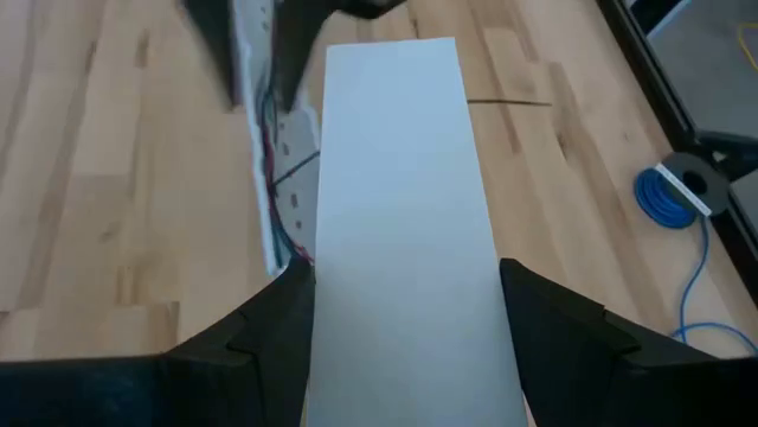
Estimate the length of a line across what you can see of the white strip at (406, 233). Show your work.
Actual size: about 5.1 cm
Opposite edges: (316, 233), (490, 233)
Apparent size = 490 - 316 = 174 px
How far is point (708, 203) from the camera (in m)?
0.348
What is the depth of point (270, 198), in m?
0.316
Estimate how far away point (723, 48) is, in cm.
197.8
